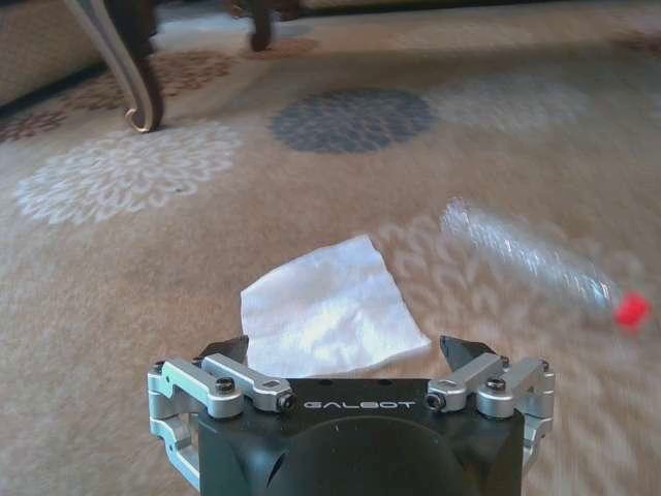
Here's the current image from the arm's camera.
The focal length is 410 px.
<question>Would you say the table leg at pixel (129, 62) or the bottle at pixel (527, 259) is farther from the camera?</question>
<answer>the table leg</answer>
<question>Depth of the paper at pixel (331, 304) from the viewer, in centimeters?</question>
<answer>47.8 cm</answer>
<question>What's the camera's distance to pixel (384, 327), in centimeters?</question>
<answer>44.8 cm</answer>
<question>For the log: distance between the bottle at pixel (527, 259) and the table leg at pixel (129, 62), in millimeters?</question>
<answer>887 mm</answer>
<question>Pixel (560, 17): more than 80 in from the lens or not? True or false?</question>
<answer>false</answer>
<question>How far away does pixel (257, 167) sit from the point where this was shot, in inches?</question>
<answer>30.5 in</answer>
